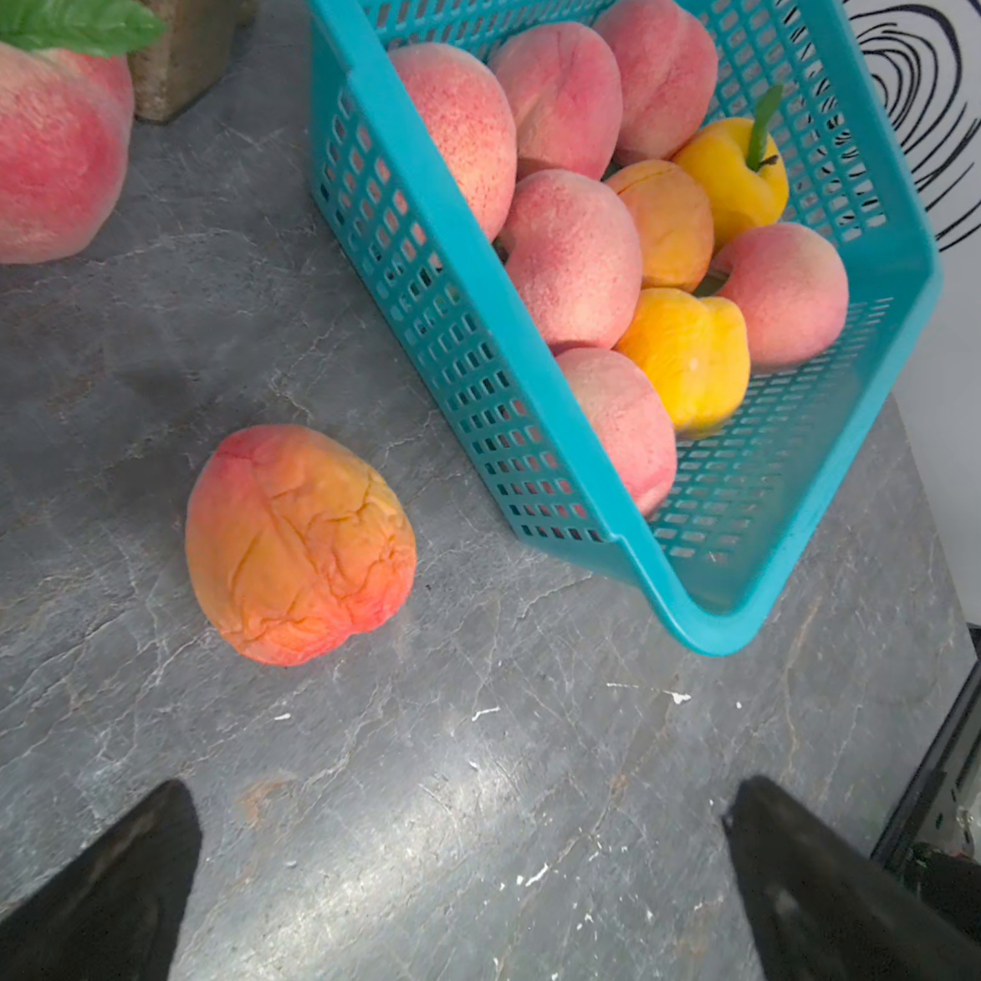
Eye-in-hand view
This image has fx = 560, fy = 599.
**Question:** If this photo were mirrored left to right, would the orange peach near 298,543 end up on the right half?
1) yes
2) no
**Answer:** 1

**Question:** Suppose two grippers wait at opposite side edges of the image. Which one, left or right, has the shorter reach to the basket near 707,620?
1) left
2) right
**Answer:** 2

